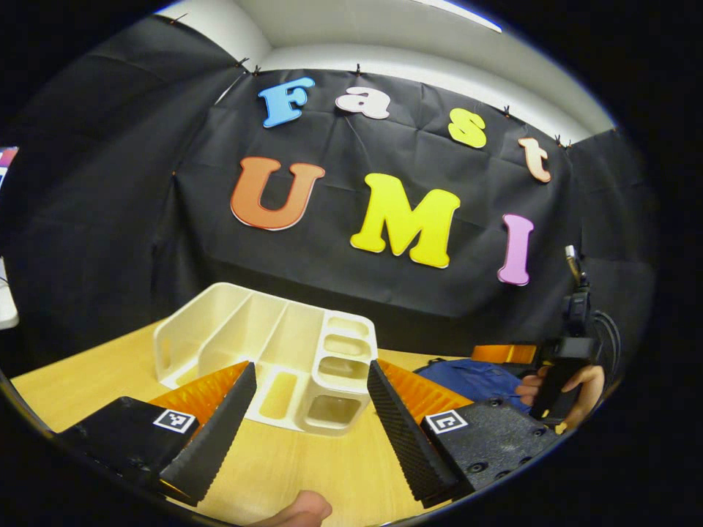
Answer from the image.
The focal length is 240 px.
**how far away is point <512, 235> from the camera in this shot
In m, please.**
0.76 metres

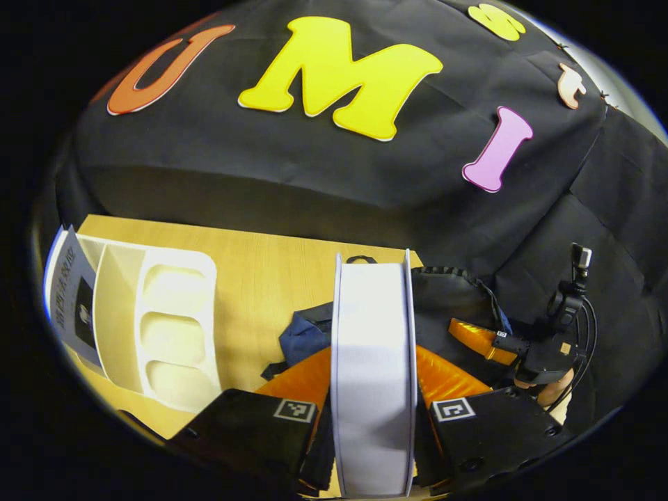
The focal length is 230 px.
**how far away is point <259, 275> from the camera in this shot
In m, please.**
0.51 metres

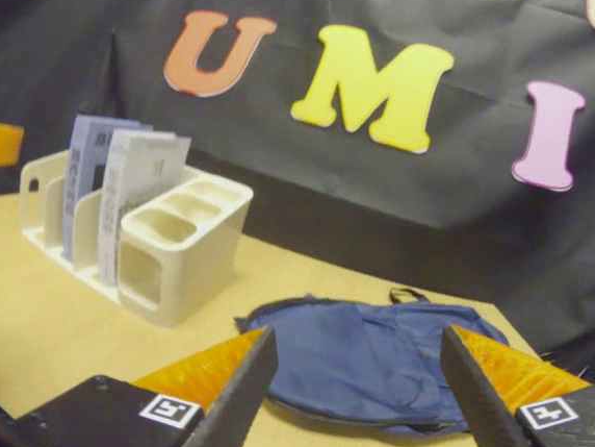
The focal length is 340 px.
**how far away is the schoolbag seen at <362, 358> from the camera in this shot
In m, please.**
0.37 metres

